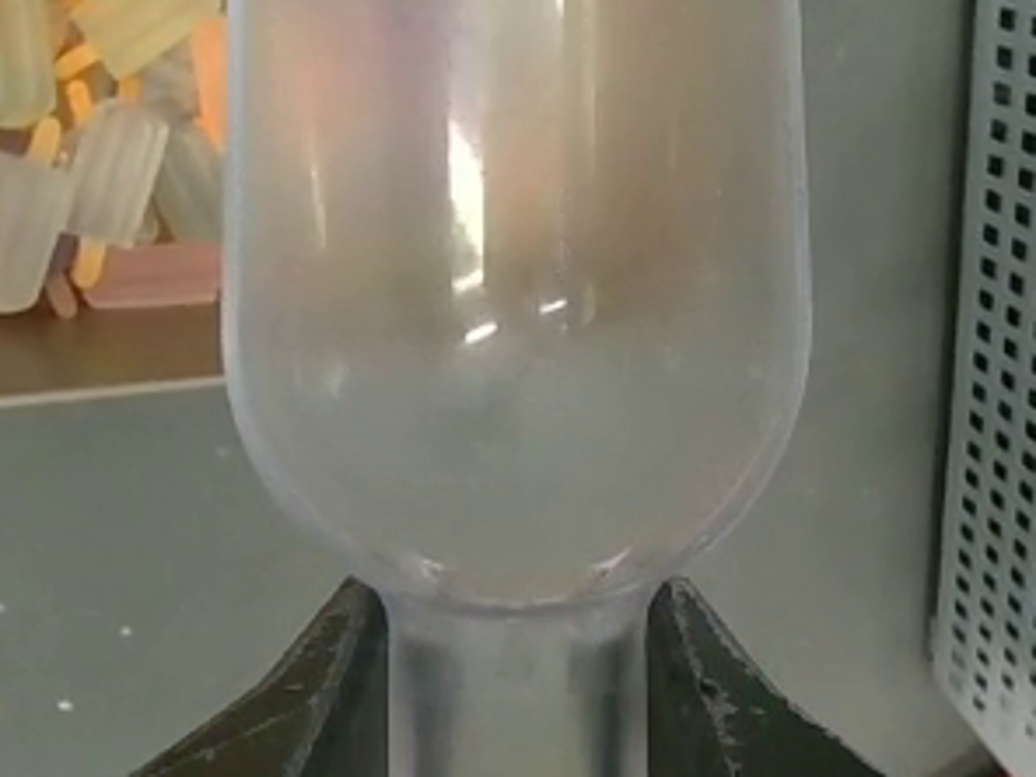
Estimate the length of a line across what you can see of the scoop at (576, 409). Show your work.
True size ~ 5.7 cm
Edges: (236, 409), (792, 409)
Apparent size = 792 - 236 = 556 px
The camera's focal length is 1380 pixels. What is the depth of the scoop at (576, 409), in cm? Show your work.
Distance from the camera = focal length * true size / apparent size = 1380 * 5.7 / 556 = 14.1 cm
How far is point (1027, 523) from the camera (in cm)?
41.6
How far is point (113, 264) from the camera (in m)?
0.261
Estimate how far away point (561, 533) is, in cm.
13.6
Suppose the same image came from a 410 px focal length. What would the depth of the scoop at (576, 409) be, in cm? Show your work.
Distance from the camera = focal length * true size / apparent size = 410 * 5.7 / 556 = 4.2 cm
